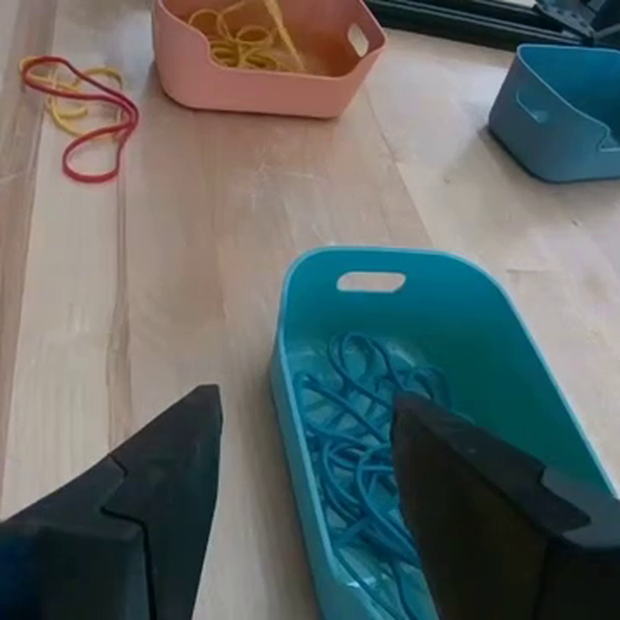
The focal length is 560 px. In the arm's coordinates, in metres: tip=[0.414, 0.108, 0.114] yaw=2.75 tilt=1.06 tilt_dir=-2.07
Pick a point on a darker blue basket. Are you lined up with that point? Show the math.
Darker blue basket: at (555, 112)
Spot straight below the gripper: (225, 578)
Error right in the picture ≈ 0.218 m
Error up in the picture ≈ 0.304 m
Picture right, in the arm's axes = (cos(yaw), sin(yaw)) = (cos(2.75), sin(2.75)) = (-0.924, 0.382)
Picture up, in the arm's axes = (-sin(yaw), cos(yaw)) = (-0.382, -0.924)
Move = error right × picture right + error up × picture up = 0.218 × (-0.924, 0.382) + 0.304 × (-0.382, -0.924) = (-0.318, -0.198) m
Target = tip + move = (0.414, 0.108) + (-0.318, -0.198) = (0.096, -0.090) m
Distance to move = √((-0.318)² + (-0.198)²) = 0.375 m
Lined up (within 0.02 m)? 0.375 ≥ 0.02, so no
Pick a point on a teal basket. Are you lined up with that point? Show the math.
Teal basket: at (445, 321)
Spot straight below the gripper: (225, 578)
Error right in the picture ≈ 0.097 m
Error up in the picture ≈ 0.111 m
Picture right, in the arm's axes = (cos(yaw), sin(yaw)) = (cos(2.75), sin(2.75)) = (-0.924, 0.382)
Picture up, in the arm's axes = (-sin(yaw), cos(yaw)) = (-0.382, -0.924)
Move = error right × picture right + error up × picture up = 0.097 × (-0.924, 0.382) + 0.111 × (-0.382, -0.924) = (-0.132, -0.066) m
Target = tip + move = (0.414, 0.108) + (-0.132, -0.066) = (0.282, 0.042) m
Distance to move = √((-0.132)² + (-0.066)²) = 0.148 m
Lined up (within 0.02 m)? 0.148 ≥ 0.02, so no
